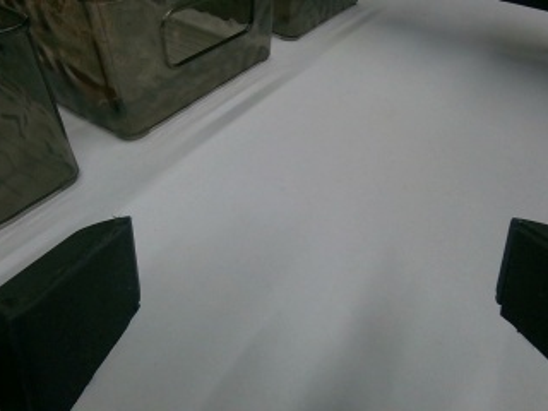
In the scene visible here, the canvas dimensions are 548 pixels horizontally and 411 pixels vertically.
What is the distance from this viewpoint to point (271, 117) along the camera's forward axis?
24.4 centimetres

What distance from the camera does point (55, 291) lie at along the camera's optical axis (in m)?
0.064

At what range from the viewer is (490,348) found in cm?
14.5

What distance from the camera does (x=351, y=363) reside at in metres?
0.138

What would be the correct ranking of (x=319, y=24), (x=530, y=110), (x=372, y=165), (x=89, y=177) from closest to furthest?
(x=89, y=177) < (x=372, y=165) < (x=530, y=110) < (x=319, y=24)

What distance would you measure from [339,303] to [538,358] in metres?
0.080

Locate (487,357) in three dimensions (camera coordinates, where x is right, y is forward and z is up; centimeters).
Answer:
(8.3, 14.2, -5.9)

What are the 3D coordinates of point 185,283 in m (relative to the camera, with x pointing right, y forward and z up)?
(-0.037, 0.156, -0.033)

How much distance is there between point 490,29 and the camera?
1.272ft

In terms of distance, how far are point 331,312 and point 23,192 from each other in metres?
0.146

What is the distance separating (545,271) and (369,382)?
8.3 centimetres

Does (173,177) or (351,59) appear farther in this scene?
(351,59)

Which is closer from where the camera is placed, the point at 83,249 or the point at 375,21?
the point at 83,249

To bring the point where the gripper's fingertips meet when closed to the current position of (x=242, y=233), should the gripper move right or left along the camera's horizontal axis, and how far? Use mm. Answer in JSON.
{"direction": "left", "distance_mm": 28}

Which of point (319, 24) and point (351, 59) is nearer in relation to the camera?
point (351, 59)

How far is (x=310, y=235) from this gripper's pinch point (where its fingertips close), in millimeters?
67

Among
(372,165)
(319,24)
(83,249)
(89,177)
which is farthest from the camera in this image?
(319,24)

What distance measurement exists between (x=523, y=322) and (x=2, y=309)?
96 mm

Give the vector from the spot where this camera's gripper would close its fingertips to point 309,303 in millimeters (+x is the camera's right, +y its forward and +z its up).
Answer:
(1, 41, -34)

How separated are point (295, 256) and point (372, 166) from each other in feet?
0.269

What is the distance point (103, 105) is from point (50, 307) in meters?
0.168

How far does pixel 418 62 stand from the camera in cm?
31.9

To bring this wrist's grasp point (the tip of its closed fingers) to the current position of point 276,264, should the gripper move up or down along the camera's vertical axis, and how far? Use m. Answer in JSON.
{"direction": "down", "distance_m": 0.020}

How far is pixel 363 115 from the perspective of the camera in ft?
0.836

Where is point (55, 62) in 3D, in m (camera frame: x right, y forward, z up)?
(-0.120, 0.205, 0.079)

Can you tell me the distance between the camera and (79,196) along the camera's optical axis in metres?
0.186

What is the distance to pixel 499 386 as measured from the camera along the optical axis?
135mm
